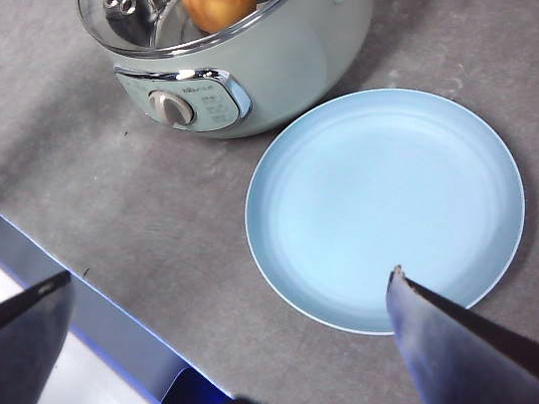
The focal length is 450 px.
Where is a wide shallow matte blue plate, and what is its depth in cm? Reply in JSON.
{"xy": [382, 178], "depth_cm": 36.6}
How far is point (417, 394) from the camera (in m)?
0.30
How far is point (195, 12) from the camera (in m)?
0.40
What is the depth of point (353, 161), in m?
0.38
